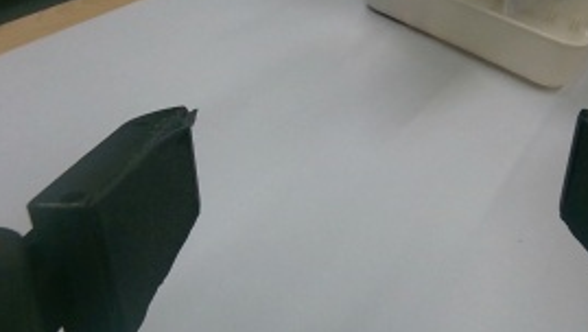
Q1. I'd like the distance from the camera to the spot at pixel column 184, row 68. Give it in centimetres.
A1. about 39.4cm

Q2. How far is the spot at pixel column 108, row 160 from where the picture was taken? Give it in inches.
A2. about 3.2in

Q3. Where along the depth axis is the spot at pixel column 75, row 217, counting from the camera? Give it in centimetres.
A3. about 6.9cm

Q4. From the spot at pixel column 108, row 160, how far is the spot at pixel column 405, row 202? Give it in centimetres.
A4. about 24.7cm

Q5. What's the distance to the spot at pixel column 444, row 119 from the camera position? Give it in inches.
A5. about 14.2in

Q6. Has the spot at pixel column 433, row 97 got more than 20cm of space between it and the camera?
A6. yes

